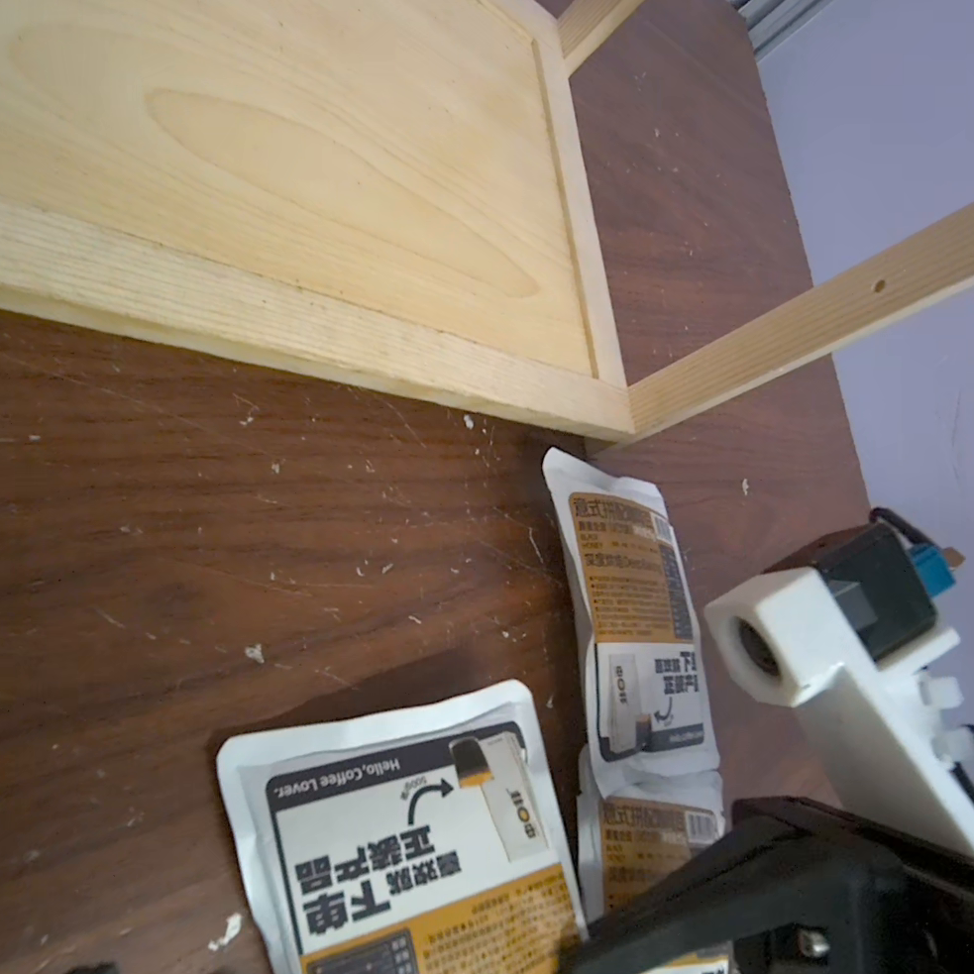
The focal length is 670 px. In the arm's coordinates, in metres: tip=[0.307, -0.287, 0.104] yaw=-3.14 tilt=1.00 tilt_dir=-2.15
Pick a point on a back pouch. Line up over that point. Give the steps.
Back pouch: pixel (635, 617)
Going straight down, the gripper lands at: (195, 906)
Error right in the image: about 0.152 m
Error up in the image: about 0.086 m
Image right, in the arm's axes = (cos(yaw), sin(yaw)) = (cos(-3.14), sin(-3.14)) = (-1.000, -0.002)
Image up, in the arm's axes = (-sin(yaw), cos(yaw)) = (0.002, -1.000)
Move = error right * image right + error up * image up = 0.152 * (-1.000, -0.002) + 0.086 * (0.002, -1.000) = (-0.152, -0.086) m
Goal = tip + move = (0.307, -0.287) + (-0.152, -0.086) = (0.155, -0.373) m
Distance to move = sqrt((-0.152)^2 + (-0.086)^2) = 0.175 m
Lined up before the move (within 0.02 m)? 0.175 >= 0.02, so no
